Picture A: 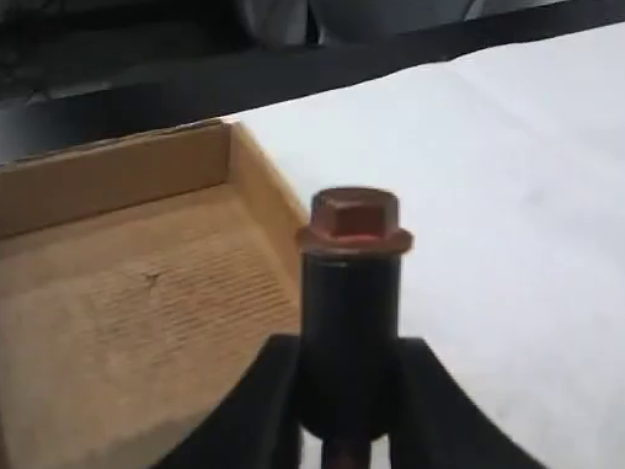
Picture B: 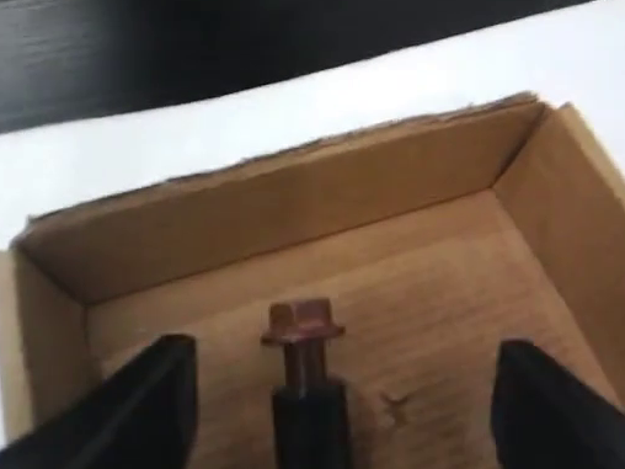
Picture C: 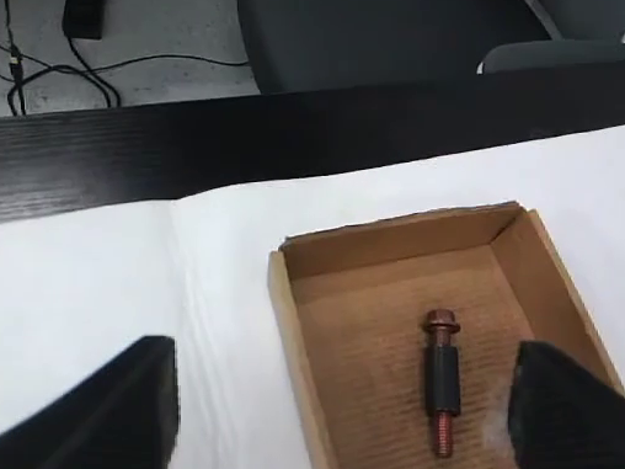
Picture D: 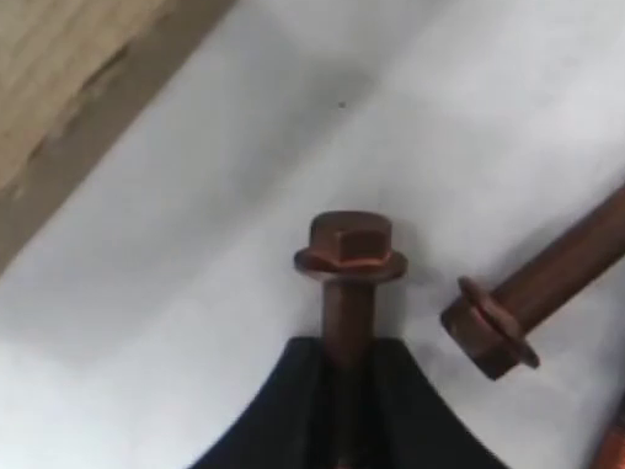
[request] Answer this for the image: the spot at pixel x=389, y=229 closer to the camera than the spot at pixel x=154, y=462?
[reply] Yep
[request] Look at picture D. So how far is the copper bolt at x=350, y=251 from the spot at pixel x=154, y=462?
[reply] 66 mm
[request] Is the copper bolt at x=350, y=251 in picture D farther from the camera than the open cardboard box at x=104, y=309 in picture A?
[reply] Nope
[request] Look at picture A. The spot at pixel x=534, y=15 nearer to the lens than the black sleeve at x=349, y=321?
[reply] Nope
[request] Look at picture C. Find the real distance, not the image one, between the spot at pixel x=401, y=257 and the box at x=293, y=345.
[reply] 101 mm
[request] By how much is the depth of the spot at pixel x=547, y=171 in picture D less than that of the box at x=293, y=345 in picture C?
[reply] 167 mm
